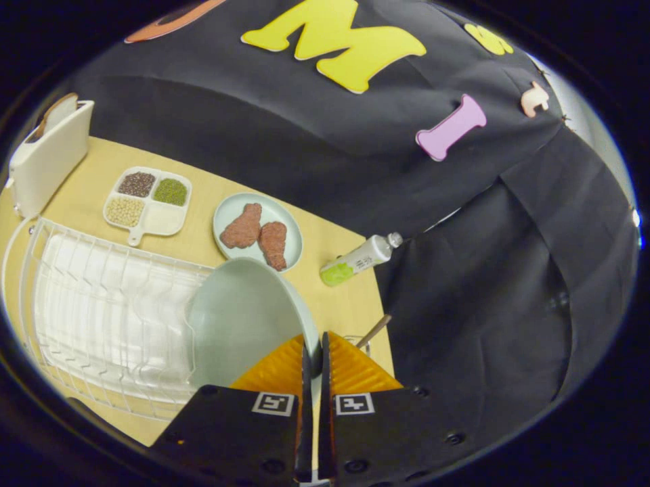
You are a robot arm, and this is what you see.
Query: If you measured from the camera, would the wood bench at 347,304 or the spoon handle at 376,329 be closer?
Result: I'd say the spoon handle.
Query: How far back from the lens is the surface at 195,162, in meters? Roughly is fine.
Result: Its depth is about 0.48 meters.
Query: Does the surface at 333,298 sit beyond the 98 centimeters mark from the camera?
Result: no
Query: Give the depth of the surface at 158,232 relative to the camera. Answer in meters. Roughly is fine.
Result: Close to 0.30 meters.
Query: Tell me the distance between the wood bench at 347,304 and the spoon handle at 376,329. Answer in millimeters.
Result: Estimated: 207 millimeters.
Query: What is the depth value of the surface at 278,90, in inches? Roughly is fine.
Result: Roughly 14 inches from the viewpoint.
